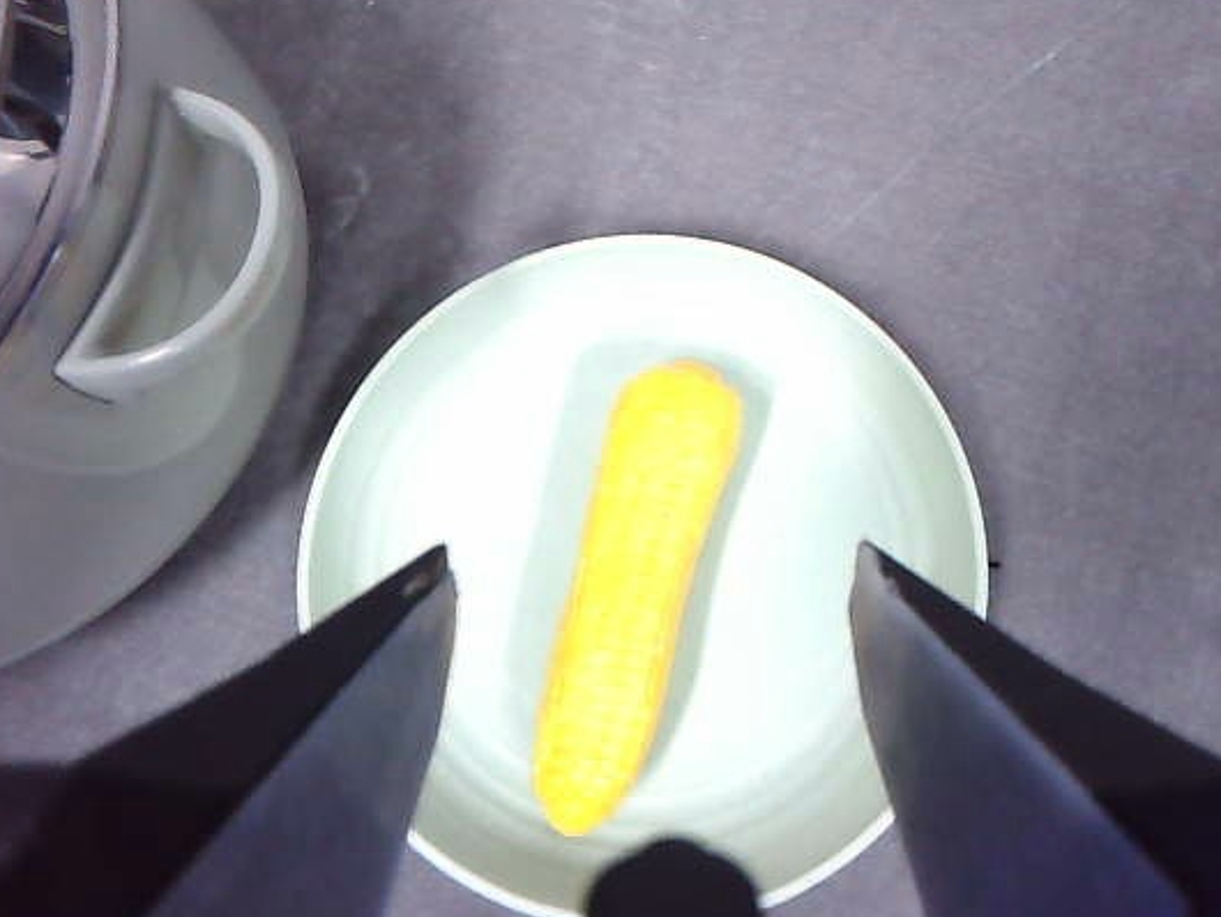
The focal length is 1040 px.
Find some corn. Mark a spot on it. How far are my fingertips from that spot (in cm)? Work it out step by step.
Where the fingertips would meet: at (655, 570), depth ≈ 13.4 cm
Corn: at (641, 579), depth ≈ 28.7 cm
Forward = object depth − fingertip depth = 28.7 − 13.4 = 15.3 cm
Right of the fingertips ≈ -0.4 cm
Down from the fingertips ≈ 3.2 cm
Straight-line distance = √(forward² + right² + down²) = √(15.3² + (-0.4)² + 3.2²) = 15.6 cm
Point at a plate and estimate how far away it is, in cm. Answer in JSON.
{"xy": [890, 441], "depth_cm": 32.3}
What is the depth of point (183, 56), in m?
0.253
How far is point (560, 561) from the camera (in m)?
0.326
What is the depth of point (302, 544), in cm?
30.7
